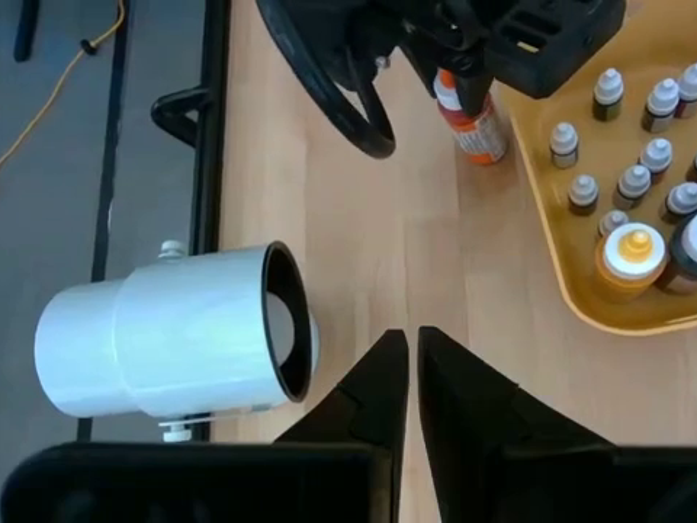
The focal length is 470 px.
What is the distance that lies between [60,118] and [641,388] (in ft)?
7.811

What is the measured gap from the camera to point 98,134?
1.939 m

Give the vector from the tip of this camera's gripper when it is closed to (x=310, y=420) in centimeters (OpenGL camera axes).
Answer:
(-2.1, -0.1, 4.5)

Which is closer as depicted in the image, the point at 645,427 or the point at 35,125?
the point at 645,427

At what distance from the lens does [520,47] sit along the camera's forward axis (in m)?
0.195

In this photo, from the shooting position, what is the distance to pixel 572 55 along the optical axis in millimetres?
191

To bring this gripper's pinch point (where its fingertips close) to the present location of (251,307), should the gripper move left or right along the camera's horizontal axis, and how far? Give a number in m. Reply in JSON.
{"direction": "left", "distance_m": 0.070}

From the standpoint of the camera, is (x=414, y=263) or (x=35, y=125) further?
(x=35, y=125)

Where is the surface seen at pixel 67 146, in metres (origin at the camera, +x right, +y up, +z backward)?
(-1.166, 0.479, -2.005)

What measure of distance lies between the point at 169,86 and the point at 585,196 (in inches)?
72.44

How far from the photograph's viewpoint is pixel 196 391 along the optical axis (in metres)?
0.283

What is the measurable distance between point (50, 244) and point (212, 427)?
6.014 ft

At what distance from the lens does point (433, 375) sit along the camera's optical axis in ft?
0.281

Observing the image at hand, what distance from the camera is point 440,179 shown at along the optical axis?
38.7 centimetres

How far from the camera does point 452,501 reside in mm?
77

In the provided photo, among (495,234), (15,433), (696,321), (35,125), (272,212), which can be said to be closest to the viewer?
(696,321)

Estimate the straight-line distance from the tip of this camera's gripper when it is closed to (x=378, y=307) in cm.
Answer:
27.8

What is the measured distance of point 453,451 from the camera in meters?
0.075

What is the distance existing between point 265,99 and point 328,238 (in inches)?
6.87

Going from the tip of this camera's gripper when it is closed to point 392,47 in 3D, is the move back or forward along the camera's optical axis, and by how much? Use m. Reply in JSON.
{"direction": "forward", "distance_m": 0.102}

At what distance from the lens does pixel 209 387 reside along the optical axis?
28.0 centimetres

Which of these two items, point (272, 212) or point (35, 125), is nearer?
point (272, 212)

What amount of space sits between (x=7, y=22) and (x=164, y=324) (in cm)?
294.6

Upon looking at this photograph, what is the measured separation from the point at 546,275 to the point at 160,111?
409 mm

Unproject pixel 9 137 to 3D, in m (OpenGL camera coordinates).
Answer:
(-1.534, 0.562, -2.195)

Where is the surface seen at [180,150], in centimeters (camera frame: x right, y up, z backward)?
(-60.1, 39.9, -172.3)

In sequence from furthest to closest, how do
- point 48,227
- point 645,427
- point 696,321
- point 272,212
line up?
point 48,227 → point 272,212 → point 645,427 → point 696,321
